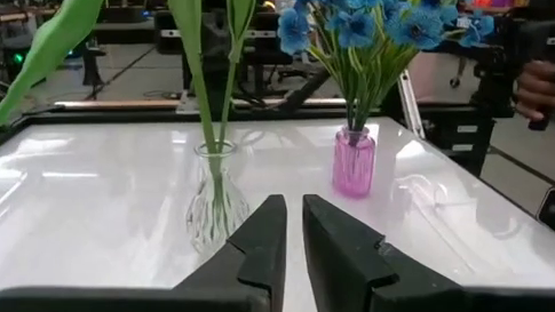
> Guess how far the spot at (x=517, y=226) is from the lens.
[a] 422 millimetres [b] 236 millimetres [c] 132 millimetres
[a]
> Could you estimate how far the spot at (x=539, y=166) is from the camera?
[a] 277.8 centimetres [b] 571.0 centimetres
[a]
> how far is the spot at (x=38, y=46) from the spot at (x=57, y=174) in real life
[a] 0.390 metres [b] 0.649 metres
[a]
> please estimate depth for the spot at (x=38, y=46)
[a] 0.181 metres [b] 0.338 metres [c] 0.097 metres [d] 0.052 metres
[a]
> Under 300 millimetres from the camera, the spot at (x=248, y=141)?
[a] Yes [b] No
[b]
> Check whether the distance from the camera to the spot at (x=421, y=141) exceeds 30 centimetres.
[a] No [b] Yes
[b]
